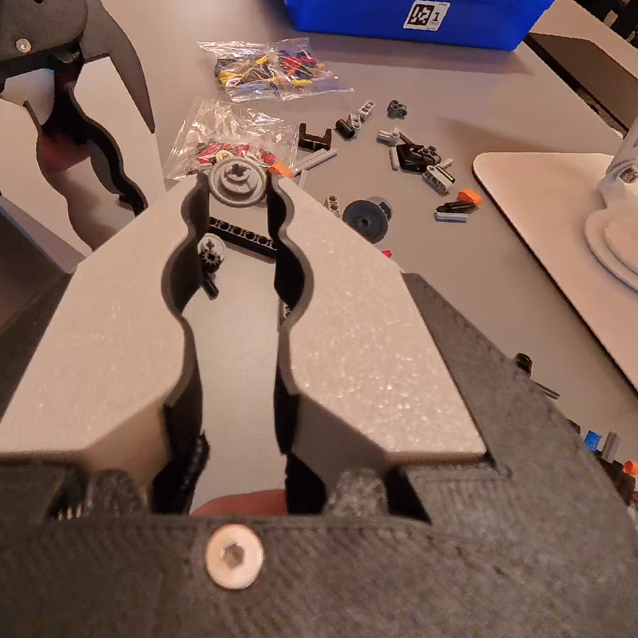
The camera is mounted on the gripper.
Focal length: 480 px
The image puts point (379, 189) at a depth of 342 millimetres.
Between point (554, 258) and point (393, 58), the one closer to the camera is point (554, 258).
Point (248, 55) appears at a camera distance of 382 millimetres.
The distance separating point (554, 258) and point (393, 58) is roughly 261 millimetres.
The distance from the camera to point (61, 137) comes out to 216 millimetres.
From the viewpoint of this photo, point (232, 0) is 449 millimetres away.
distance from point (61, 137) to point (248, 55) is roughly 228 millimetres
